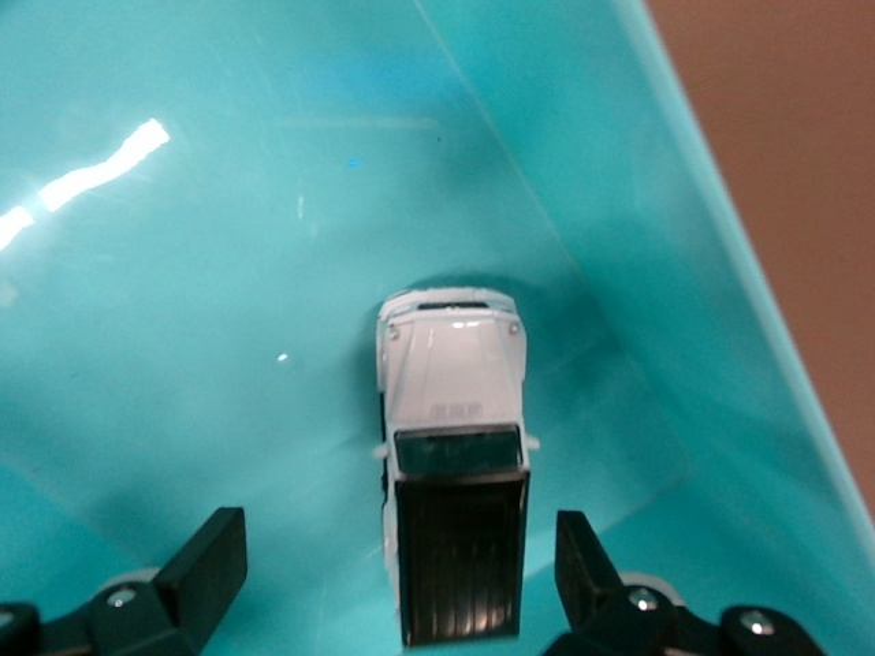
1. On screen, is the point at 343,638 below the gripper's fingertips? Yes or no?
Yes
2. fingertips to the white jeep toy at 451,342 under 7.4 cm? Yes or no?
Yes
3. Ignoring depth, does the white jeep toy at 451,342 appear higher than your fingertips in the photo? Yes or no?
Yes
